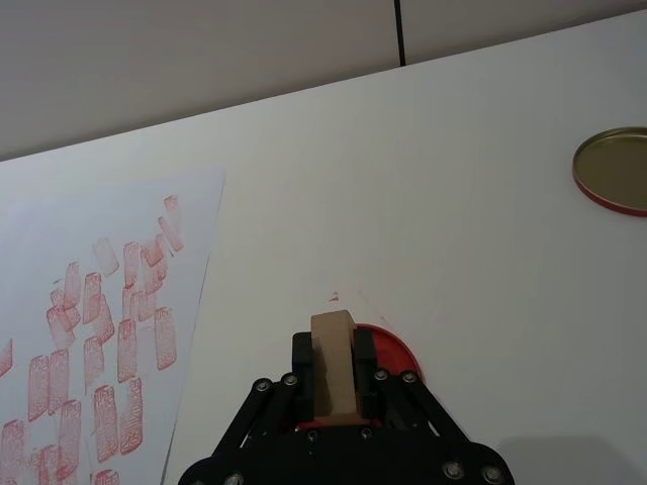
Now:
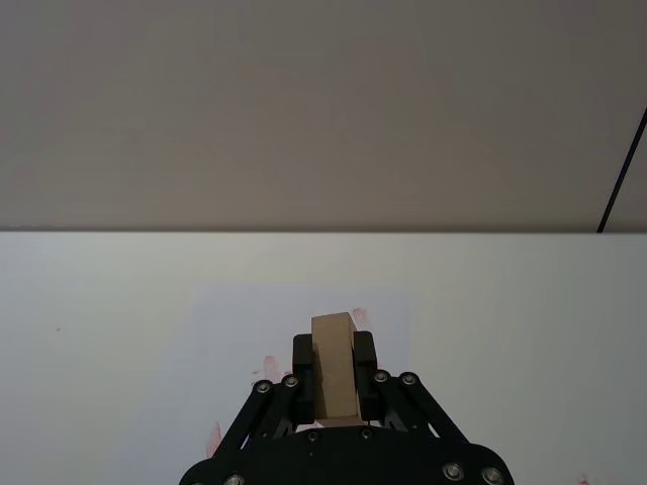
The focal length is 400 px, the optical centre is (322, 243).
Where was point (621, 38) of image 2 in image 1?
out of view
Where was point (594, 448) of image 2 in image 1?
[354, 250]
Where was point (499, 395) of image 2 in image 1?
[273, 226]
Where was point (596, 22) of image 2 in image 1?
out of view
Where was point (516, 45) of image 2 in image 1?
out of view
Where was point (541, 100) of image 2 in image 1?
out of view
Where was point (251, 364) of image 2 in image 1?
[38, 260]
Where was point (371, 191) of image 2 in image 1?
[144, 52]
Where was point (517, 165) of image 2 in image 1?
out of view
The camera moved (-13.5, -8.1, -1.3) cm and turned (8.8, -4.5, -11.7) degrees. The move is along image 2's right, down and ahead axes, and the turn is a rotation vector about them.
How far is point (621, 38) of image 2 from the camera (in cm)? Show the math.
In image 1: out of view, so can't triangulate
Depth: about 24.6 cm
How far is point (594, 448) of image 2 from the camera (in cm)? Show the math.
In image 1: (354, 250)
Lens distortion: small
Without the rotation = (354, 250) rotated by (-8.8, 4.5, 11.7) degrees = (378, 322)
Shift in x = 378 - 594 = -216 px
Pixels from centre = 378 - 322 = 56 px
Depth = (focal length * move right - pixels from centre * move ahead) / shift = (400 * (-13.5) - 56 * (-1.3)) / (-216) = (-5400 - (-72.8)) / (-216) = -5327.2 / (-216) = 24.7 cm
